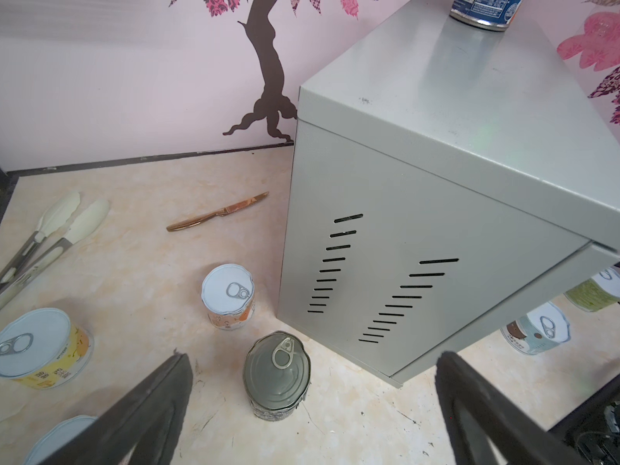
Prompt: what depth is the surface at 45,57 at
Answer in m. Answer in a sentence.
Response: That's 0.447 metres.

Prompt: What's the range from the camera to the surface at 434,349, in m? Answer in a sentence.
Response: It's about 0.285 metres away.

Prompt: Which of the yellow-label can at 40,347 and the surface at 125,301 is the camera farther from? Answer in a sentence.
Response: That's the surface at 125,301.

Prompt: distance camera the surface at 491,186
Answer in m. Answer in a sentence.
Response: It's about 0.149 metres away.

